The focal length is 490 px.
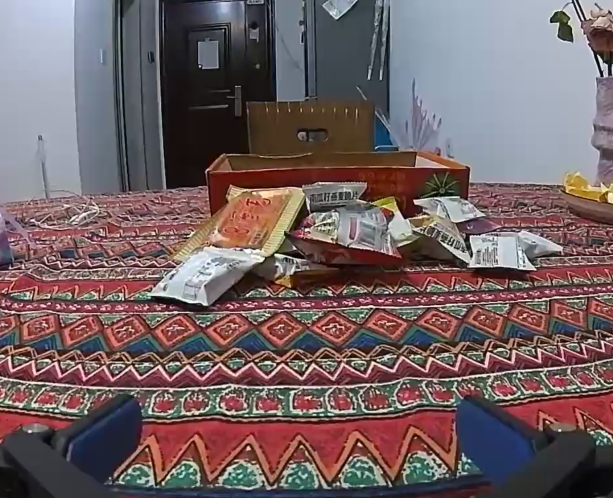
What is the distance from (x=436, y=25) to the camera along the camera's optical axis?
2.20m

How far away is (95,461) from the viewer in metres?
0.10

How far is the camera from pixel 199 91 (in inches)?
188.97

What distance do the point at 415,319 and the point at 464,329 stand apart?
35 mm

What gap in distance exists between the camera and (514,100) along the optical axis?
1522 millimetres

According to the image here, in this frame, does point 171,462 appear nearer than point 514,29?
Yes

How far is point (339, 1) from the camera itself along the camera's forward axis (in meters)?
3.06

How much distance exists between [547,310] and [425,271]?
0.401 feet

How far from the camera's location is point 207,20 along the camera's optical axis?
4597mm

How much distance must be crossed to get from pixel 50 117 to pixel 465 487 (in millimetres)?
3117

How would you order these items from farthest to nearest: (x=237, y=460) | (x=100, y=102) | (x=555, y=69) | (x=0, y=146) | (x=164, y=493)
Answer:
1. (x=100, y=102)
2. (x=0, y=146)
3. (x=555, y=69)
4. (x=237, y=460)
5. (x=164, y=493)

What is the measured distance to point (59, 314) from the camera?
0.35 m

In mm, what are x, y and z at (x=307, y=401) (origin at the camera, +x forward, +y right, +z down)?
(242, 1, 77)

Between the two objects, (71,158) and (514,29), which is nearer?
(514,29)

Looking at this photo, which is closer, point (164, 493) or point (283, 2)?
point (164, 493)

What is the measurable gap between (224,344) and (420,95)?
253.2 cm

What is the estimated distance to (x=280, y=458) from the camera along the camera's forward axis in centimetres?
19.7

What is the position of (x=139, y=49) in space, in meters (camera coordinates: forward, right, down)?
(4.107, -1.517, -1.845)

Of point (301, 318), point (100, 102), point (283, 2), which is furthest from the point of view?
point (283, 2)

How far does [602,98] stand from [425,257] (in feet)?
2.11

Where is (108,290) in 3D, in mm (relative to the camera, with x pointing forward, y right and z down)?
(399, -169, 35)

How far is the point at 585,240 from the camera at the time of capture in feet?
1.76

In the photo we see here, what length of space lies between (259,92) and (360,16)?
6.409 feet
